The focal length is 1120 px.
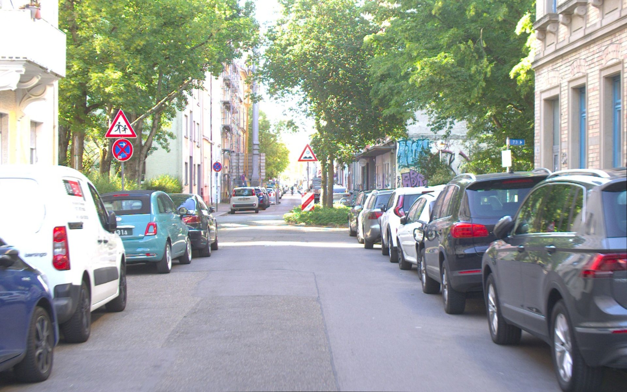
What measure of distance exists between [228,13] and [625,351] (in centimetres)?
3550

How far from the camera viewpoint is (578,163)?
22.8 meters

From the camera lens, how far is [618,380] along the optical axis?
7821mm

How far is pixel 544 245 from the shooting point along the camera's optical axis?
910cm

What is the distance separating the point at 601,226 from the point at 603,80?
13.7 m

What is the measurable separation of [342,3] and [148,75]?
984cm

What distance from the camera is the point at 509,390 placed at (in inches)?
345

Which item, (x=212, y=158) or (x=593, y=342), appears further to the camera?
(x=212, y=158)

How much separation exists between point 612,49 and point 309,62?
2419 centimetres

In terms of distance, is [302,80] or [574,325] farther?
[302,80]

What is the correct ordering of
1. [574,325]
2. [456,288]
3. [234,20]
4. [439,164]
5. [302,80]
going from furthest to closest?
[439,164] > [302,80] > [234,20] > [456,288] > [574,325]

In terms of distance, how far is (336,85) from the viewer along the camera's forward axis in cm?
4627

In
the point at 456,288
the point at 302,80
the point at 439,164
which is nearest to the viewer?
the point at 456,288

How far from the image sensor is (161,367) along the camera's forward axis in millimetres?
9611

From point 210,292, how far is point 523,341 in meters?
6.80

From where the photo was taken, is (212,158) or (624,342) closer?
(624,342)

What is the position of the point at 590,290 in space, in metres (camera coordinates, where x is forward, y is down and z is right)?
(7.87, 0.69, 1.97)

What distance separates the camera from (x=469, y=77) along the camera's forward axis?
30.1 metres

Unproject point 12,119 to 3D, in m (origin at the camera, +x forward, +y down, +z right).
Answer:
(24.85, -1.61, -6.65)

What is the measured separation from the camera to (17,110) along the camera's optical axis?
24772mm

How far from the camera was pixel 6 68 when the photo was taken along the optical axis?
22.5 meters

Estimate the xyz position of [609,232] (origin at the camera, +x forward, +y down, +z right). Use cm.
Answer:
(776, 28, 207)

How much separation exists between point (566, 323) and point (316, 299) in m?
7.39
